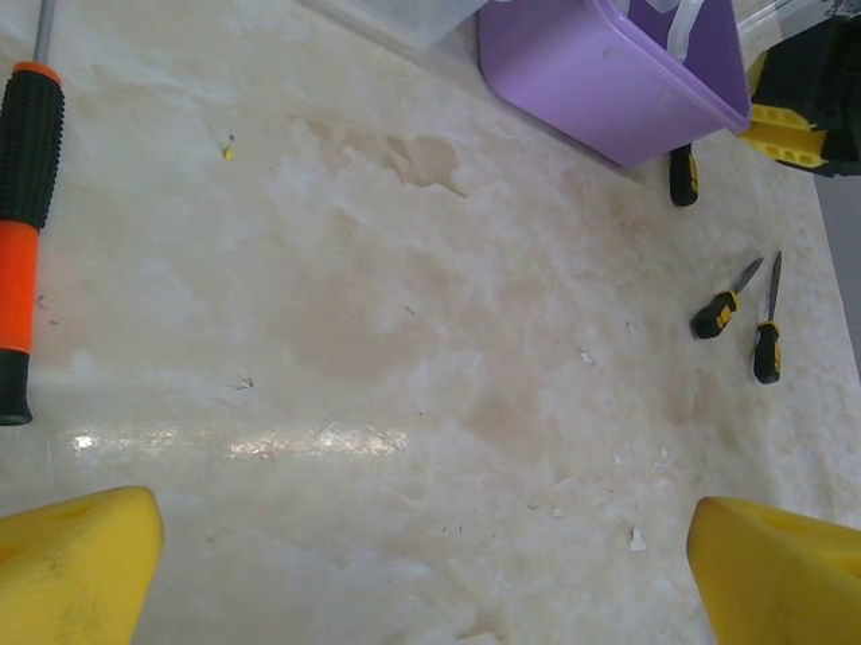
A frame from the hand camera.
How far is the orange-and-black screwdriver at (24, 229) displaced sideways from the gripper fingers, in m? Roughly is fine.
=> It comes to 0.10 m left.
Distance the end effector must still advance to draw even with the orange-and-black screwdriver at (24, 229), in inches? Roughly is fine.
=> 2 in from the fingertips.
